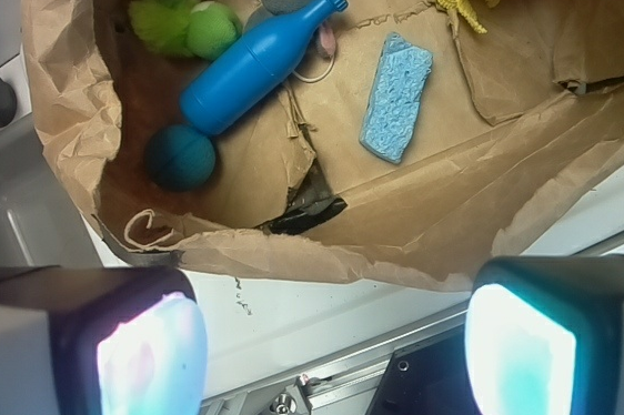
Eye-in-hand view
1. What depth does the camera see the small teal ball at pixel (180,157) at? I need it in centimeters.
20.7
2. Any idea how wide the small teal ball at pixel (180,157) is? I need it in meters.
0.040
